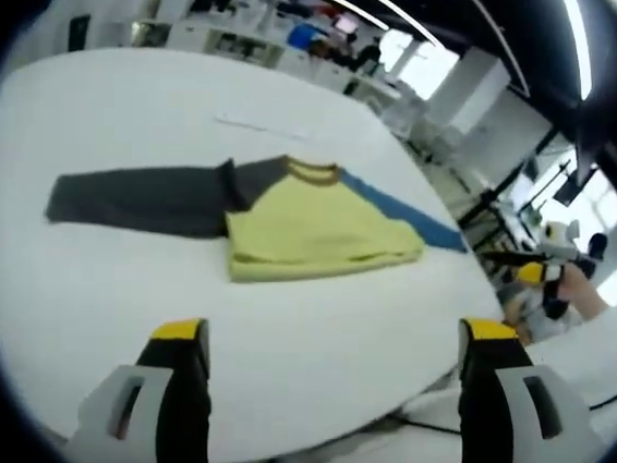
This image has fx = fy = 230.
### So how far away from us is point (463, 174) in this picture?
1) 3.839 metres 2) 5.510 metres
1

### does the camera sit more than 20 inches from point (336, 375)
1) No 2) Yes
1

